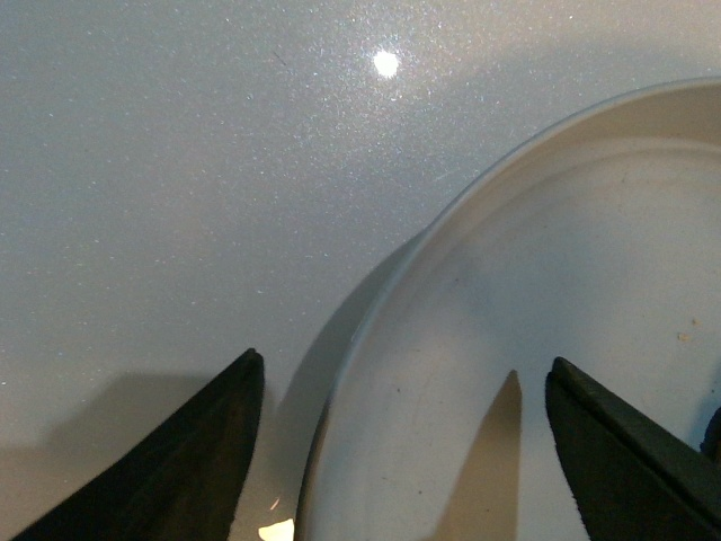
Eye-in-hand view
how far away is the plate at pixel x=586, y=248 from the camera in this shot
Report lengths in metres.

0.113 metres

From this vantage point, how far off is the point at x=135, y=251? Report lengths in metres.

0.103 metres

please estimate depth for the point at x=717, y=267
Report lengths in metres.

0.120 metres

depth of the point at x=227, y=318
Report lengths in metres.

0.106 metres

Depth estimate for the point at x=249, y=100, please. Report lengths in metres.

0.104 metres

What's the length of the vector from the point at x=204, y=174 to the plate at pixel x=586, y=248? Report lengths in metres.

0.095 metres

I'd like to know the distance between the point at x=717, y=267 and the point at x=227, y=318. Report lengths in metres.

0.129 metres

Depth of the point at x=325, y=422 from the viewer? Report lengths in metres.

0.097 metres

